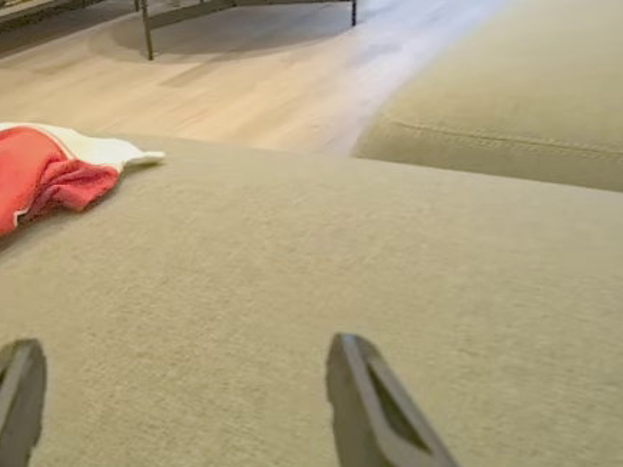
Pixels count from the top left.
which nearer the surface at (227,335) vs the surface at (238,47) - The surface at (227,335)
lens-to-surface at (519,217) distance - 42 cm
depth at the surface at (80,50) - 246 cm
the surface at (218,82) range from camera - 205 cm
